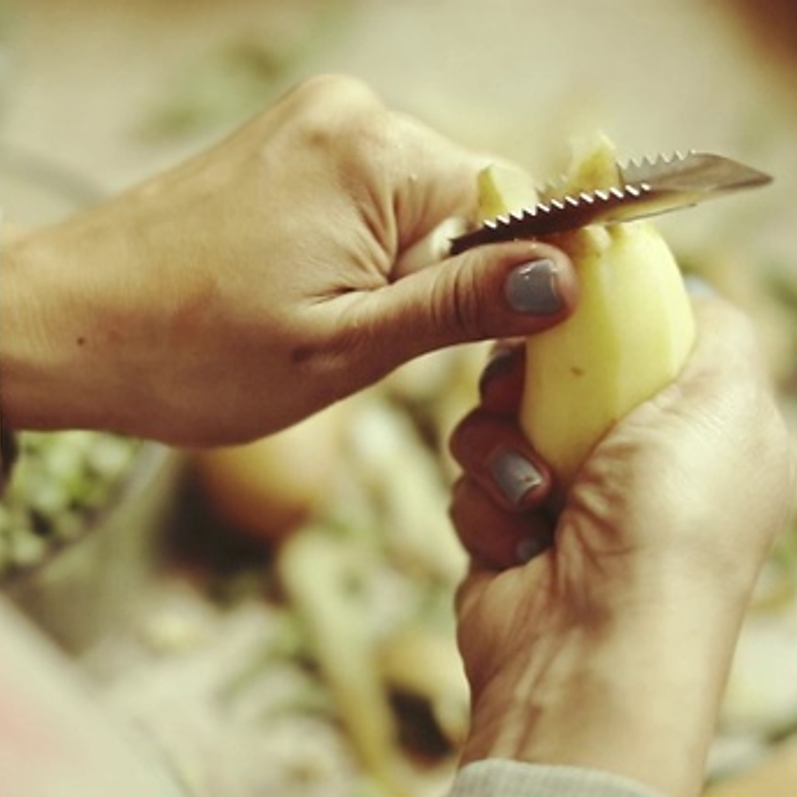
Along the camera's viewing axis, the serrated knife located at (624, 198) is 469 mm out.
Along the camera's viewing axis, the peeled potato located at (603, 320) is 495 mm out.
